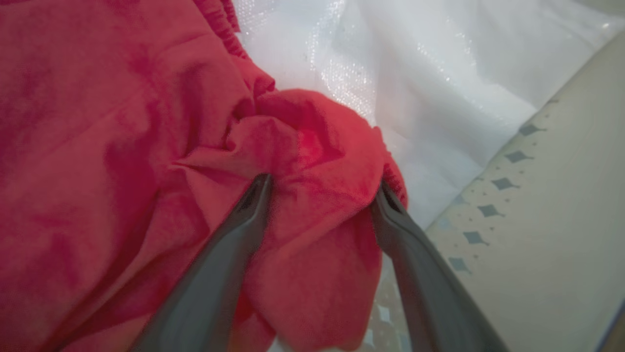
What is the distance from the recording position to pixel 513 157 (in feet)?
0.318

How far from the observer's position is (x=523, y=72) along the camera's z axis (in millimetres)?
95

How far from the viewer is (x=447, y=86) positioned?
0.104m

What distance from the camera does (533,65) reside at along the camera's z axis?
93 millimetres

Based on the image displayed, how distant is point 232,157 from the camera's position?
9.5 centimetres

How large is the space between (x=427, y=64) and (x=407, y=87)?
0.040 feet

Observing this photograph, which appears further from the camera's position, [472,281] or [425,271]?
[472,281]

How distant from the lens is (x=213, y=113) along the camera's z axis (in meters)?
0.095

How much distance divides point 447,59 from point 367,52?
3.5 centimetres

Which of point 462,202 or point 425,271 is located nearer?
point 425,271

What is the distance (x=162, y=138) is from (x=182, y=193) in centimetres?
2.4

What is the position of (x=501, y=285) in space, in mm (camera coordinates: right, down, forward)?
(64, 40, 78)

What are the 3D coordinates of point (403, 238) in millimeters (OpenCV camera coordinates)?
(29, 22, 75)

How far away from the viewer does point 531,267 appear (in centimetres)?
7.4

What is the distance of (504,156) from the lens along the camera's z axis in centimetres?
10.0

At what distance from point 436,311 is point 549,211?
58 mm

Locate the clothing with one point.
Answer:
(121, 147)
